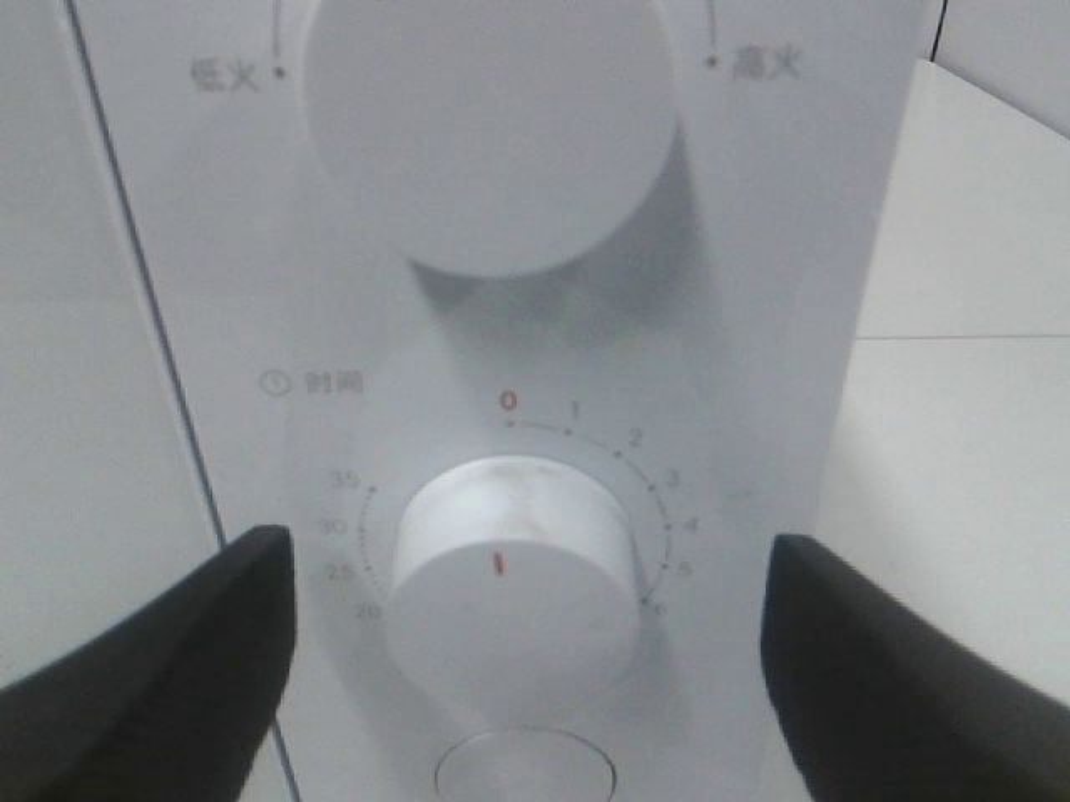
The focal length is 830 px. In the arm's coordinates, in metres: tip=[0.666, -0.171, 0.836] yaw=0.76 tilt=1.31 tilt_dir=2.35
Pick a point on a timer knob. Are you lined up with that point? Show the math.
Timer knob: pixel (520, 593)
Going straight down, the gripper lands at: (537, 588)
Gap right in the picture ~ -0.002 m
Gap up in the picture ~ -0.004 m
Picture right, in the arm's axes = (cos(yaw), sin(yaw)) = (cos(0.76), sin(0.76)) = (0.725, 0.689)
Picture up, in the arm's axes = (-sin(yaw), cos(yaw)) = (-0.689, 0.725)
Move = gap right * picture right + gap up * picture up = -0.002 * (0.725, 0.689) + (-0.004) * (-0.689, 0.725) = (0.001, -0.004) m
Target = tip + move = (0.666, -0.171) + (0.001, -0.004) = (0.667, -0.175) m
Length of the move = sqrt(0.001**2 + (-0.004)**2) = 0.004 m
Lined up (within 0.02 m)? 0.004 < 0.02, so yes
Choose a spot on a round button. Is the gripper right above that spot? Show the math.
Round button: pixel (524, 771)
Going straight down, the gripper lands at: (537, 588)
Gap right in the picture ~ -0.005 m
Gap up in the picture ~ 0.008 m (measured parallel to the ground, though from here the point appears below the landing spot)
Picture right, in the arm's axes = (cos(yaw), sin(yaw)) = (cos(0.76), sin(0.76)) = (0.725, 0.689)
Picture up, in the arm's axes = (-sin(yaw), cos(yaw)) = (-0.689, 0.725)
Move = gap right * picture right + gap up * picture up = -0.005 * (0.725, 0.689) + 0.008 * (-0.689, 0.725) = (-0.009, 0.002) m
Target = tip + move = (0.666, -0.171) + (-0.009, 0.002) = (0.657, -0.169) m
Length of the move = sqrt((-0.009)**2 + 0.002**2) = 0.009 m
Lined up (within 0.02 m)? 0.009 < 0.02, so yes
